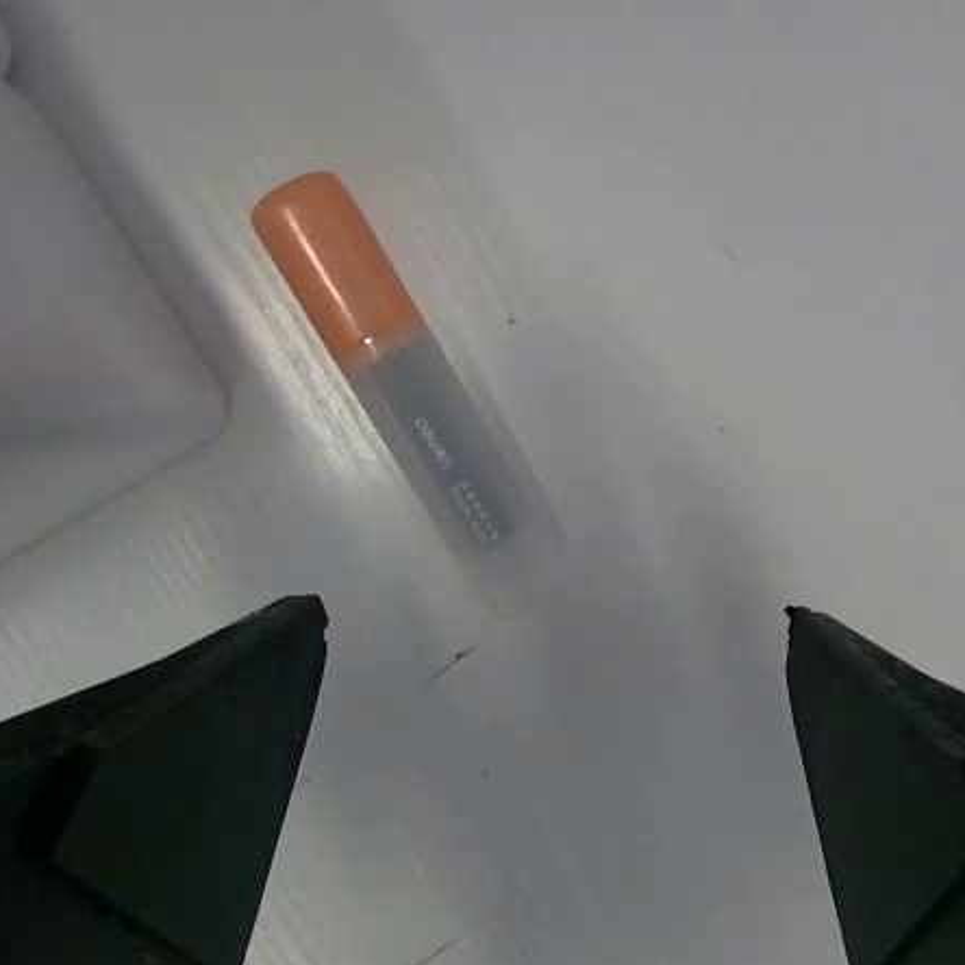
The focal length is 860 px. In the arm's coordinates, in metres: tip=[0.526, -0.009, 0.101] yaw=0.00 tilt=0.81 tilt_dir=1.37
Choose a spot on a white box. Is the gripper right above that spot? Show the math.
White box: at (42, 327)
Spot straight below the gripper: (499, 561)
Error right in the image ≈ -0.083 m
Error up in the image ≈ 0.050 m
Image right, in the arm's axes = (cos(yaw), sin(yaw)) = (cos(0.00), sin(0.00)) = (1.000, 0.000)
Image up, in the arm's axes = (-sin(yaw), cos(yaw)) = (0.000, 1.000)
Move = error right × image right + error up × image up = -0.083 × (1.000, 0.000) + 0.050 × (0.000, 1.000) = (-0.083, 0.050) m
Target = tip + move = (0.526, -0.009) + (-0.083, 0.050) = (0.443, 0.041) m
Length of the move = √((-0.083)² + 0.050²) = 0.097 m
Lined up (within 0.02 m)? 0.097 ≥ 0.02, so no
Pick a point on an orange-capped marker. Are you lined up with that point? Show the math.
Orange-capped marker: at (400, 392)
Spot straight below the gripper: (499, 561)
Error right in the image ≈ -0.025 m
Error up in the image ≈ 0.045 m
Image right, in the arm's axes = (cos(yaw), sin(yaw)) = (cos(0.00), sin(0.00)) = (1.000, 0.000)
Image up, in the arm's axes = (-sin(yaw), cos(yaw)) = (0.000, 1.000)
Move = error right × image right + error up × image up = -0.025 × (1.000, 0.000) + 0.045 × (0.000, 1.000) = (-0.025, 0.045) m
Target = tip + move = (0.526, -0.009) + (-0.025, 0.045) = (0.501, 0.036) m
Length of the move = √((-0.025)² + 0.045²) = 0.051 m
Lined up (within 0.02 m)? 0.051 ≥ 0.02, so no
